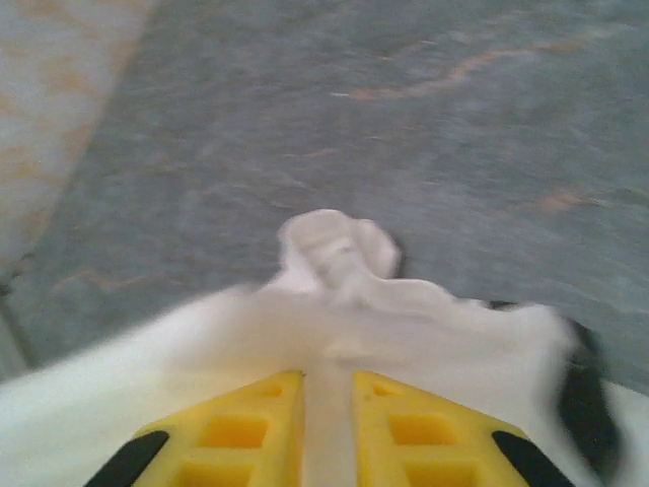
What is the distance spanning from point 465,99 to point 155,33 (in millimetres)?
427

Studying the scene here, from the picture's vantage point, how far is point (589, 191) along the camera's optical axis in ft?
0.695

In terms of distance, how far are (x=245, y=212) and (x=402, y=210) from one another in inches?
5.52

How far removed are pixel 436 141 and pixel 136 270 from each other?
313 millimetres

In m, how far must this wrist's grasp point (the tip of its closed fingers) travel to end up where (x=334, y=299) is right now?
0.136

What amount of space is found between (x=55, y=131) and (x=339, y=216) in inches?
20.36

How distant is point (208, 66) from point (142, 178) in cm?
14.1

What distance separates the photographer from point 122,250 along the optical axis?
0.419 m

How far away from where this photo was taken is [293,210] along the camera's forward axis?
1.027 feet

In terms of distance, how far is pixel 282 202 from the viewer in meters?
0.320

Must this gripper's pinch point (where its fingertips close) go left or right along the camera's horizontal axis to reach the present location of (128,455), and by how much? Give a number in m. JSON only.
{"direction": "left", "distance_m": 0.030}

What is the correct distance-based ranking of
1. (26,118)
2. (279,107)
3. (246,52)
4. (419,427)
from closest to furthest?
(419,427), (279,107), (246,52), (26,118)

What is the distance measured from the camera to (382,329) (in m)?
0.213

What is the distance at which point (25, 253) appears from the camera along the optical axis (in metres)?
0.584

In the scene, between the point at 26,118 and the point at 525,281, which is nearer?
the point at 525,281

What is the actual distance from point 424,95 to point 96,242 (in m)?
0.387

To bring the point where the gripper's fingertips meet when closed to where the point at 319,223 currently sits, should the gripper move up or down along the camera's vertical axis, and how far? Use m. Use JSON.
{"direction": "up", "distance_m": 0.046}

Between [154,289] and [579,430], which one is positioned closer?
[579,430]

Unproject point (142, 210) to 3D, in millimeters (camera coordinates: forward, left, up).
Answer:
(419, 197, 31)

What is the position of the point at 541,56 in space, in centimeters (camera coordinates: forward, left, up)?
(24.3, -13.2, 11.4)

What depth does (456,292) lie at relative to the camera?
23.4 cm

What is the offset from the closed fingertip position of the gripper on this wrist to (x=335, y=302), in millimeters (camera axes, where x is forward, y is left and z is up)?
(135, -3, -1)

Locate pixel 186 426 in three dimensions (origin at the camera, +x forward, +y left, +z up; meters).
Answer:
(0.066, 0.024, -0.031)

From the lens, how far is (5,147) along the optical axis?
53.5 centimetres

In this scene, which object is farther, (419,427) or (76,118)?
(76,118)

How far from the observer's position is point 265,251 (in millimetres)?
317

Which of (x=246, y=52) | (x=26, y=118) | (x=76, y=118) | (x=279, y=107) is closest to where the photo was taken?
(x=279, y=107)
